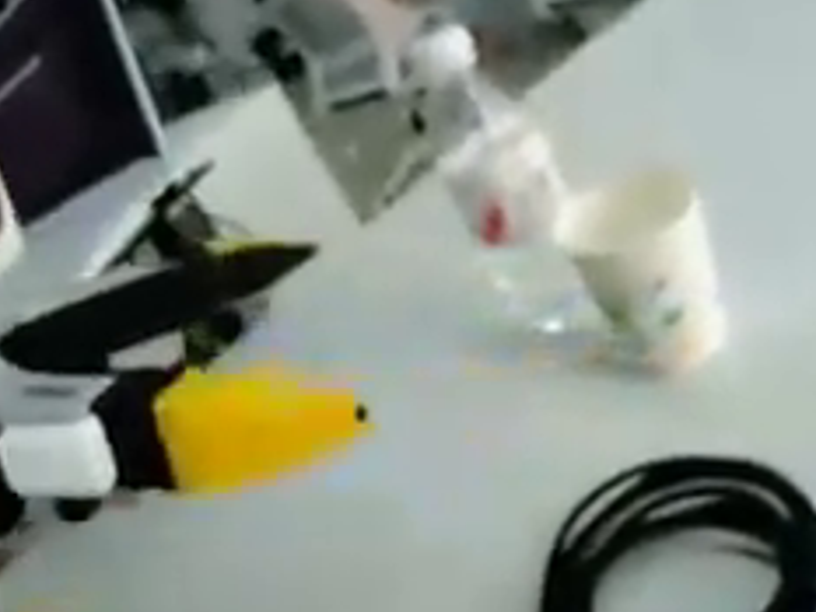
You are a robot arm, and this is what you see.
> Give your best guess for how wide the paper cup is.
For the paper cup, the width is 2.1 in.
> How long is it, the paper cup?
Tip to tip, the paper cup measures about 3.7 in.
